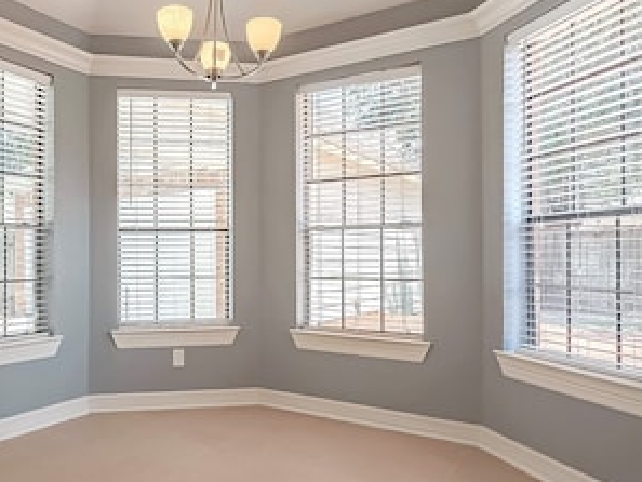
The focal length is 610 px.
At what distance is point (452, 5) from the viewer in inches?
159

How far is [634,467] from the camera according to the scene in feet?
9.98

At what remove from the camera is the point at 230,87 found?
455cm

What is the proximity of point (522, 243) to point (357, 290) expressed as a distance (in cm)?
113

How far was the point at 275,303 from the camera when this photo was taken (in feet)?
15.1

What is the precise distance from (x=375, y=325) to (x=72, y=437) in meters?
2.13

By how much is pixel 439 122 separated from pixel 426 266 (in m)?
0.92

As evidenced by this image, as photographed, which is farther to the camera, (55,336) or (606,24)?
(55,336)

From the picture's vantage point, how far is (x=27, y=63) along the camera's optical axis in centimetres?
367

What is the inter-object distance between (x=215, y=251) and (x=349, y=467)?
1.83 metres

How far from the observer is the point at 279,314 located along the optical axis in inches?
181

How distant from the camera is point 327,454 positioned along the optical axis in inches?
144

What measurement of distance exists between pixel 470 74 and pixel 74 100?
263cm

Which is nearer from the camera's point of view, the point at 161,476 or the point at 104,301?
the point at 161,476

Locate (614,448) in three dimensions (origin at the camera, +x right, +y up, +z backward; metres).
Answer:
(1.26, -0.92, -3.14)

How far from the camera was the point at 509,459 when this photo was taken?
377cm

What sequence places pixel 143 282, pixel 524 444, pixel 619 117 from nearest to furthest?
pixel 619 117
pixel 524 444
pixel 143 282

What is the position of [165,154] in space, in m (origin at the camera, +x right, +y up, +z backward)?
(-1.18, 0.65, -4.39)

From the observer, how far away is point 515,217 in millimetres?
3782

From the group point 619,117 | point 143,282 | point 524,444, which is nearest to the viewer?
point 619,117

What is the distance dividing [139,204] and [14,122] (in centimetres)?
109

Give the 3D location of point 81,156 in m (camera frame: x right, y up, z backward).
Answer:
(-1.73, 0.61, -4.08)

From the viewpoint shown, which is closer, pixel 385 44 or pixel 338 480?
pixel 338 480
